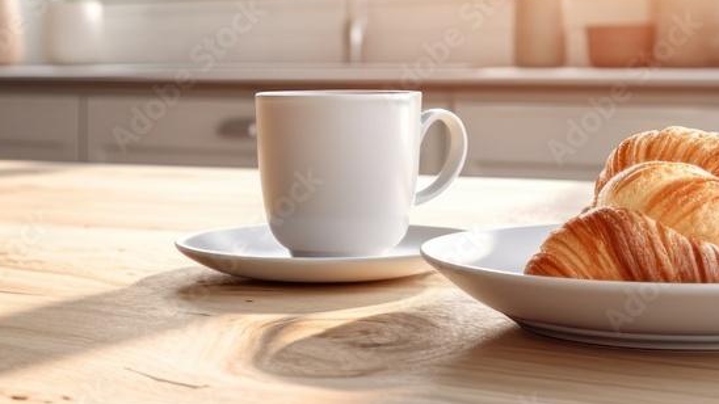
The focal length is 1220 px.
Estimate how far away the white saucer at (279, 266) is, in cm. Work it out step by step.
Edges: (175, 244), (457, 230)
Actual span ≈ 15.3 cm
Apparent span = √((457 - 175)² + (244 - 230)²) = 282 px
Depth = focal length × actual span / apparent span = 1220 × 15.3 / 282 = 66.2 cm
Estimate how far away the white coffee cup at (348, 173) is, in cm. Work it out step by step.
Edges: (256, 155), (466, 155)
Actual span ≈ 11.7 cm
Apparent span = 466 - 256 = 210 px
Depth = focal length × actual span / apparent span = 1220 × 11.7 / 210 = 68.0 cm
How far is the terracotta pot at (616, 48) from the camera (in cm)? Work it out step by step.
Edges: (587, 44), (654, 42)
Actual span ≈ 14.7 cm
Apparent span = √((654 - 587)² + (44 - 42)²) = 67 px
Depth = focal length × actual span / apparent span = 1220 × 14.7 / 67 = 267.7 cm
